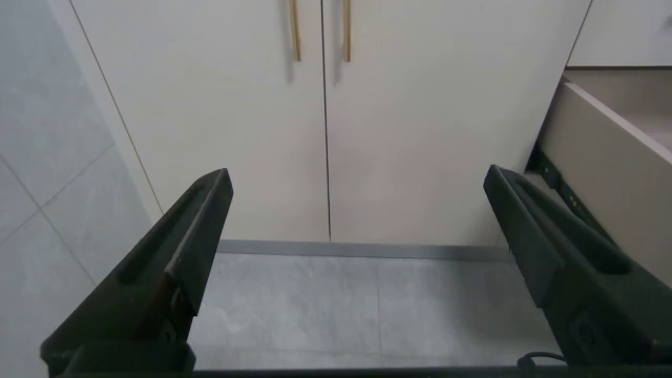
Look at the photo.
(1) How far back from the spot at pixel column 360, row 53 is the spot at pixel column 258, row 224 along the optical axis, in mm? Tell me briefly.
Solution: The spot at pixel column 258, row 224 is 279 millimeters farther back.
(2) How far back from the spot at pixel column 53, row 244 is the spot at pixel column 300, row 271 along the optical axis, in mm? Tell me briefly.
Solution: The spot at pixel column 300, row 271 is 371 millimeters farther back.
(3) please estimate depth for the spot at pixel column 28, row 287
In mm, please. Tell me briefly.
Solution: Roughly 520 millimeters.
(4) Find the distance between the spot at pixel column 311, row 90 and the spot at pixel column 300, row 271. In mm, please. Tell me briefly.
Solution: Somewhere around 514 millimeters.
(5) What is the distance between the camera and the spot at pixel column 311, row 90, in mm? Tell me briefly.
Solution: That's 610 millimeters.
(6) The spot at pixel column 570, row 71 is less than 300 millimeters from camera, true?
Solution: No
(7) What's the distance between the spot at pixel column 53, row 244 and the spot at pixel column 258, row 224, in mm? Tell me briefly.
Solution: Just about 400 millimeters.
